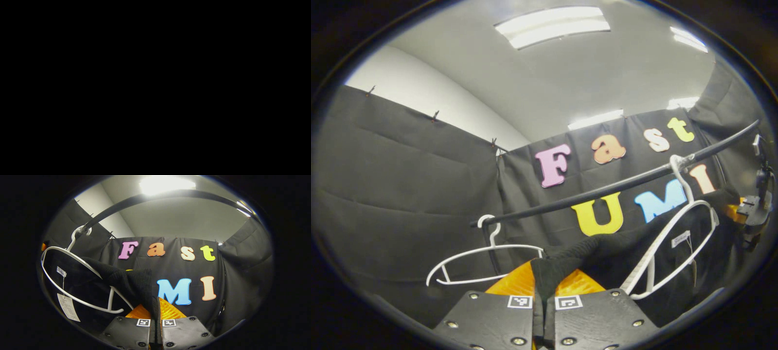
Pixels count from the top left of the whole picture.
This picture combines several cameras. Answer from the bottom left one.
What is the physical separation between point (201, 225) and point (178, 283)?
2369 mm

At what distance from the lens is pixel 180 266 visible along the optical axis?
797 millimetres

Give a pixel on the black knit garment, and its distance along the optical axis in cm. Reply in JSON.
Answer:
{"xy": [126, 279], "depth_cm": 12.9}

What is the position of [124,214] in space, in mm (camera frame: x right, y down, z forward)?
(-1023, -1826, 1914)

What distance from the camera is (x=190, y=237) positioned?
2555 mm

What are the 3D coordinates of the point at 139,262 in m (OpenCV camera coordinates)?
(-0.196, -0.022, 0.912)

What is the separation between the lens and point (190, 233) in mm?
2361

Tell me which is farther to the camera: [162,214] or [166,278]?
[162,214]

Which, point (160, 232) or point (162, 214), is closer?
point (162, 214)

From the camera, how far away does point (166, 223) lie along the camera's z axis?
219.1cm

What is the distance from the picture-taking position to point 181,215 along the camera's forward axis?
175.6 centimetres

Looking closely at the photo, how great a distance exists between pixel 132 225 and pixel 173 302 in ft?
9.45

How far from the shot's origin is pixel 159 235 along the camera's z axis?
9.090 ft

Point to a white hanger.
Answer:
(75,256)

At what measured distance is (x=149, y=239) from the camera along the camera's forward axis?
3.639 ft

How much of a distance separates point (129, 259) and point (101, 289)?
856mm

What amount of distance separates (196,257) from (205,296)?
51.6cm

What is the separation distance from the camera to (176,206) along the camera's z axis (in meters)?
1.49
